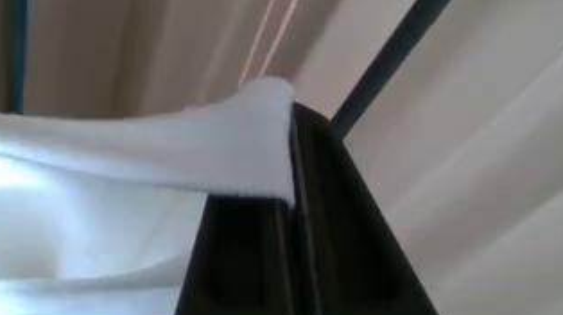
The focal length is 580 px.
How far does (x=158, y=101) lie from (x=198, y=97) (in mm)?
75

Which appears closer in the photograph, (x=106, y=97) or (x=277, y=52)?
(x=277, y=52)

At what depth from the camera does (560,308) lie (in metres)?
1.029

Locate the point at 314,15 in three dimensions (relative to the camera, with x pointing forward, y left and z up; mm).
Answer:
(675, -38, 164)

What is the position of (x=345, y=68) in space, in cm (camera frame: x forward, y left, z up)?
(72.7, -7.8, 10.9)

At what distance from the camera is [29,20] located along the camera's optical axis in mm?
726

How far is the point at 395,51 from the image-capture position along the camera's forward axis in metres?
0.431

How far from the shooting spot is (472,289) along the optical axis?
3.400ft

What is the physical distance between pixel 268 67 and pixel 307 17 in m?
0.106

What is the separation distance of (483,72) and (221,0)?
12.69 inches

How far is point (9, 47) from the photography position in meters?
0.818

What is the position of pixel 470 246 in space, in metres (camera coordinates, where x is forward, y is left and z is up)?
(0.925, -0.291, -0.137)

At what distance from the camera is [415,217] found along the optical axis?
94.9 cm

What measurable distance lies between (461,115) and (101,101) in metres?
0.543

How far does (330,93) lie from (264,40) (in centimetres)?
11.1

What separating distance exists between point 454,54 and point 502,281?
18.94 inches

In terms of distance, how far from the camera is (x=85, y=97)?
0.896m

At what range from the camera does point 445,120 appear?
750mm

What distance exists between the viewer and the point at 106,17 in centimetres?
77.4

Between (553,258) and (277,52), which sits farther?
(553,258)
